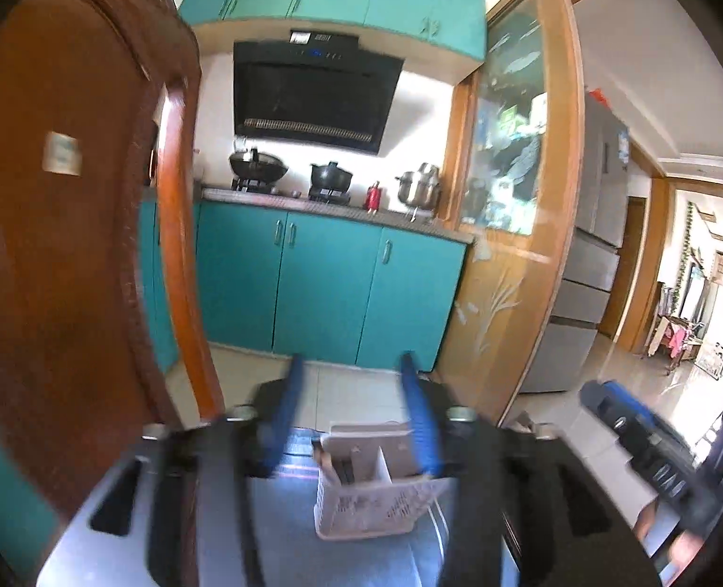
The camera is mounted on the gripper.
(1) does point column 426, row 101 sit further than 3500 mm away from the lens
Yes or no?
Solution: no
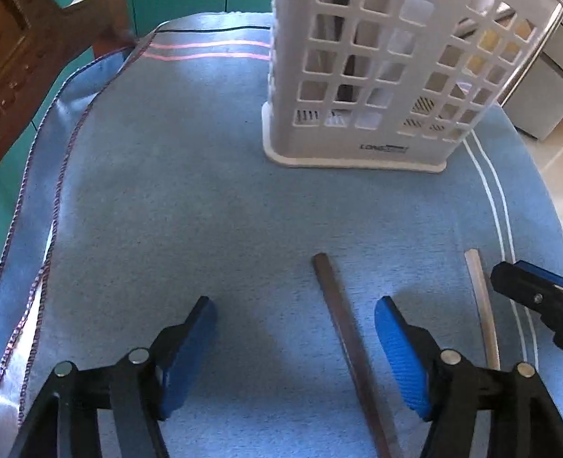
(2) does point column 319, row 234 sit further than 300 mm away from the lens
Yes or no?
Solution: no
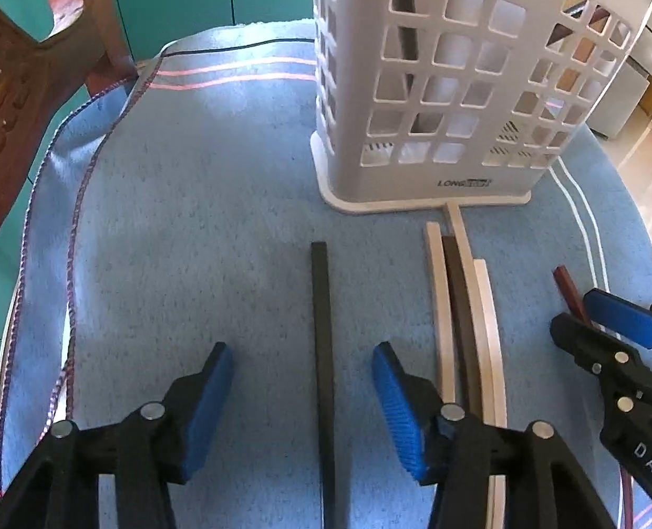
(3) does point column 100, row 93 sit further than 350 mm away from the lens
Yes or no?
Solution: no
